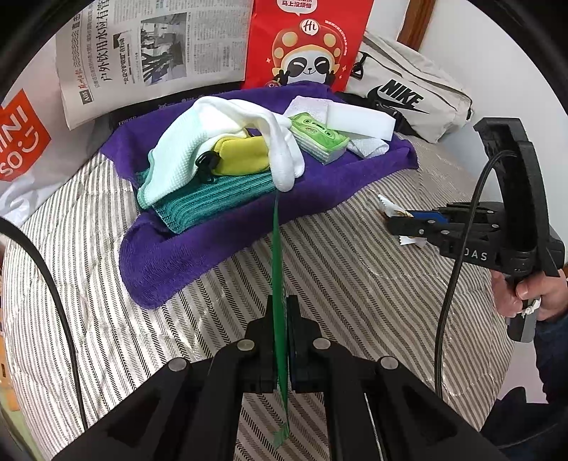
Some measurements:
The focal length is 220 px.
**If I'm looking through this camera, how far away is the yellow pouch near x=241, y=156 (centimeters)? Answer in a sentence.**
I'd estimate 15.1 cm.

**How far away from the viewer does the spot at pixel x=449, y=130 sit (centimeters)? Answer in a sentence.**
The spot at pixel x=449, y=130 sits about 37.2 cm away.

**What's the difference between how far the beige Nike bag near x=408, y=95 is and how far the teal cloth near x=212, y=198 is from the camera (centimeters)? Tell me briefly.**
16.9 cm, approximately.

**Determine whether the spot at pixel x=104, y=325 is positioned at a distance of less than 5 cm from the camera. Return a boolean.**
False

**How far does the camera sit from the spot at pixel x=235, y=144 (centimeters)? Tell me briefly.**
14.0 cm from the camera.

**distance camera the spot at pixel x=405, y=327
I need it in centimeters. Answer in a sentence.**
It's about 15.2 cm away.

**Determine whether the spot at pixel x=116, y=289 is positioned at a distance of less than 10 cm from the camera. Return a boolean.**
False

